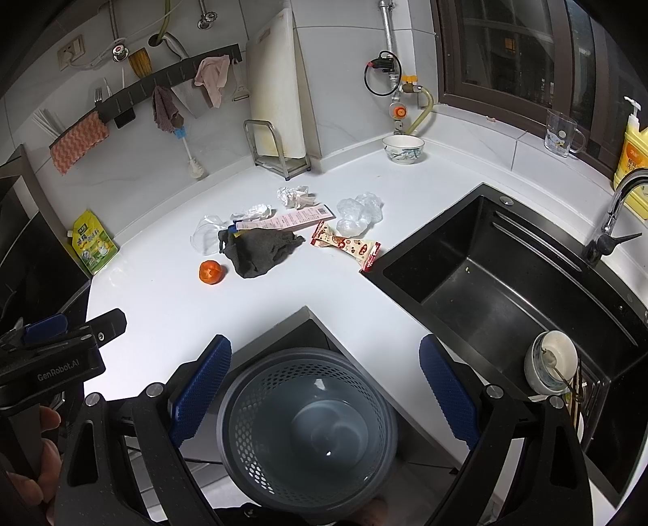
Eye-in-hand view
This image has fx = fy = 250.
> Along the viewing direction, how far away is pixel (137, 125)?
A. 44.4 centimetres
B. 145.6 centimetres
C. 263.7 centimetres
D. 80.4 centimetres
A
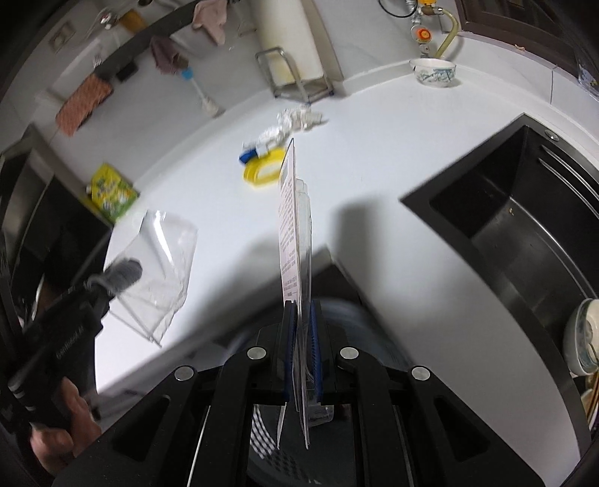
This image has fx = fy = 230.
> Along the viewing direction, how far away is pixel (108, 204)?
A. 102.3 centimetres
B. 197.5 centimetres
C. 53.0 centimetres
C
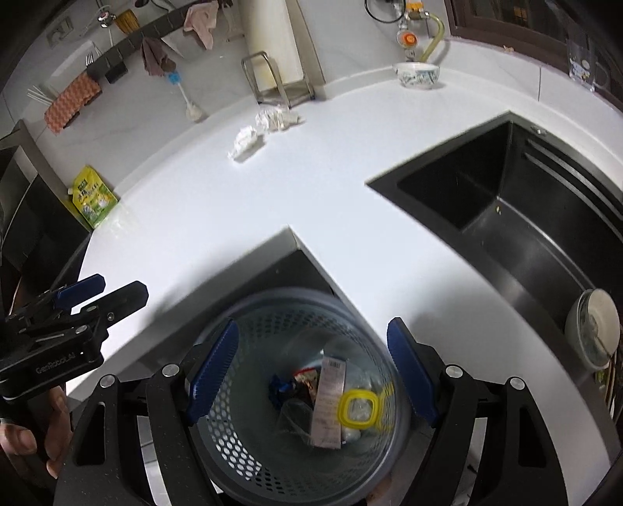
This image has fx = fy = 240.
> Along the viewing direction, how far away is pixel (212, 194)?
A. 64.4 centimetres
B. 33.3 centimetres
B
